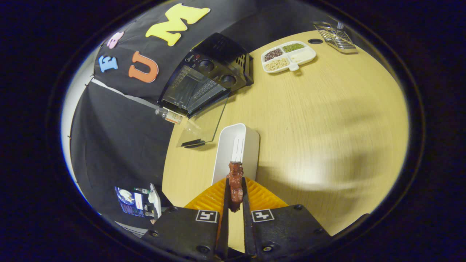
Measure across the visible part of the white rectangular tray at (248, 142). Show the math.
Physical size ≈ 8.2 cm
Edge pixels: (216, 152), (258, 158)
Size in pixels = √((258 - 216)² + (158 - 152)²) = 42 px
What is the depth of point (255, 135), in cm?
21.5
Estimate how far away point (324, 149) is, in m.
0.13
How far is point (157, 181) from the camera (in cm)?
97.0
